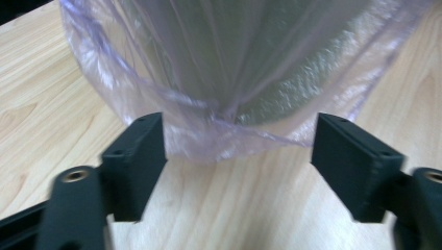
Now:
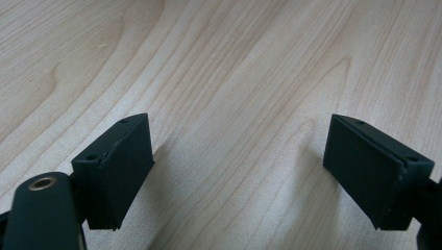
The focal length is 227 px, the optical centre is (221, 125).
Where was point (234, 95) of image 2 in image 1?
out of view
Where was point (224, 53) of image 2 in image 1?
[279, 209]
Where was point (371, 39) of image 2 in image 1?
hidden
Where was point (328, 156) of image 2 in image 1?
on the gripper
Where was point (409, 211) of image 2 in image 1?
on the gripper
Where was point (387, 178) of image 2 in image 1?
on the gripper
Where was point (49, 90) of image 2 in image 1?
out of view
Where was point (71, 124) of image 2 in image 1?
out of view
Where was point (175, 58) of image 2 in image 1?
[235, 217]
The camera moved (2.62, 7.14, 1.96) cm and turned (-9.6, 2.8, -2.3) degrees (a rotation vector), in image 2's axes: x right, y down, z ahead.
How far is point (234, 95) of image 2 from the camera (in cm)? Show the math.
Match in image 1: out of view, so can't triangulate
Depth by eye ≈ 11.9 cm
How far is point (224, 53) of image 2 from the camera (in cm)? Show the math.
Match in image 1: (279, 209)
Lens distortion: small
Without the rotation = (279, 209) rotated by (9.6, -2.8, 2.3) degrees = (262, 169)
Disparity in y = 169 − 53 = 116 px
Pixels from centre = 169 − 125 = 44 px
Depth = (focal length × move down − pixels from centre × move ahead) / disparity = (227 × 7.14 − 44 × 1.96) / 116 = (1620.78 − 86.24) / 116 = 1534.54 / 116 = 13.2 cm
